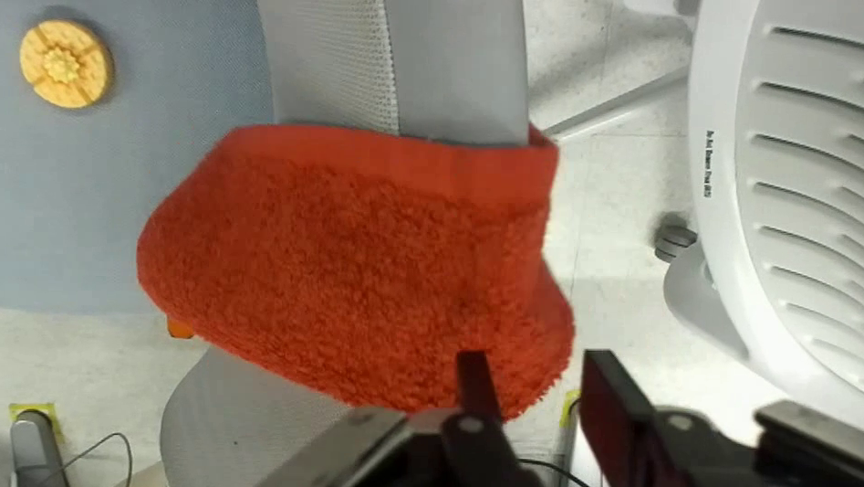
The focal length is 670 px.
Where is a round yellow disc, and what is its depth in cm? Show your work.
Location: (66, 64)
Endpoints: (20, 64), (112, 64)
Apparent size = 112 - 20 = 92 px
Real size ≈ 8.1 cm
Distance = focal length · real size / apparent size = 670 · 8.1 / 92 = 59.0 cm
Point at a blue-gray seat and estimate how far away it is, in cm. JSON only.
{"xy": [8, 218], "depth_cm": 66.7}
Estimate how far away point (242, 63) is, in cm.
61.5
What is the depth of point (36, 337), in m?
1.224
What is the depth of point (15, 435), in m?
1.276
